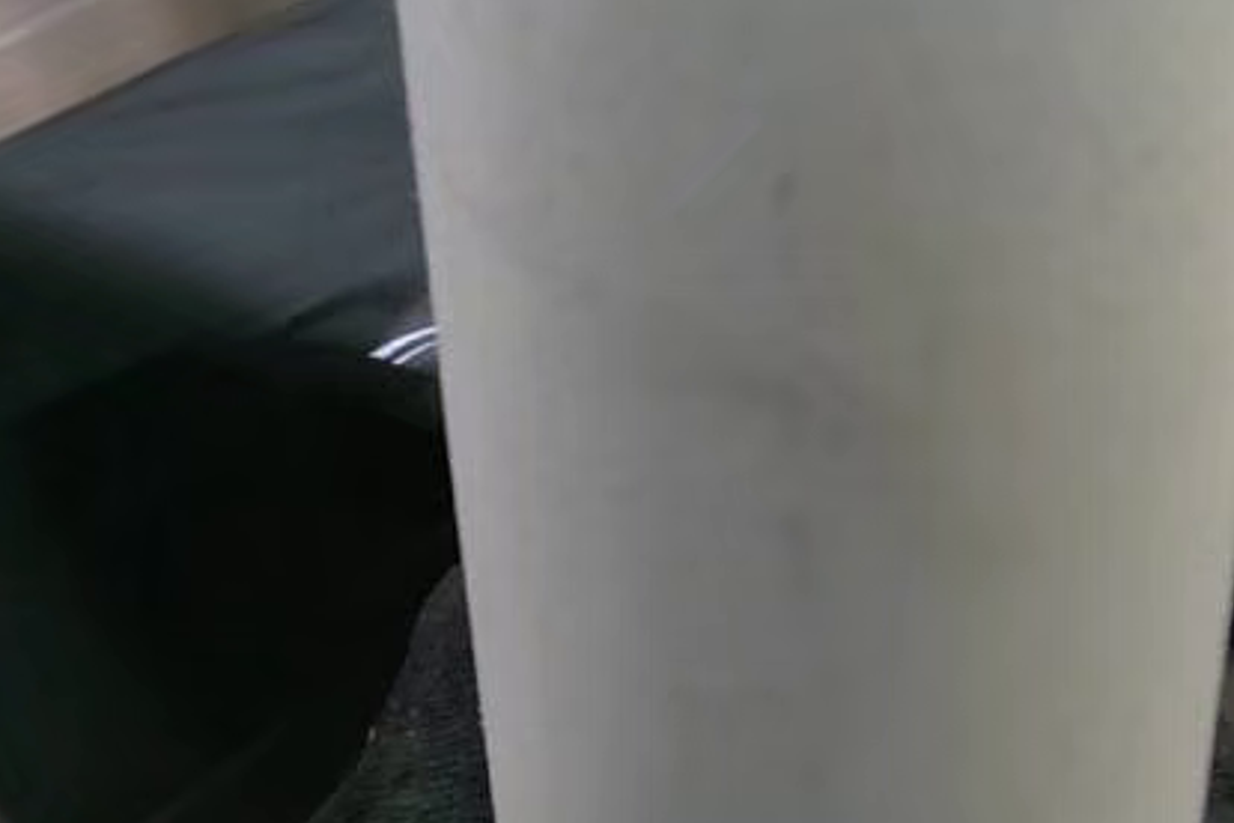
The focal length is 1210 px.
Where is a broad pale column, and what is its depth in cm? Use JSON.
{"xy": [850, 165], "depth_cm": 4.8}
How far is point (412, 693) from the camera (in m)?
0.075
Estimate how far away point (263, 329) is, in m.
0.294
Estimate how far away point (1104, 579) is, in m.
0.055
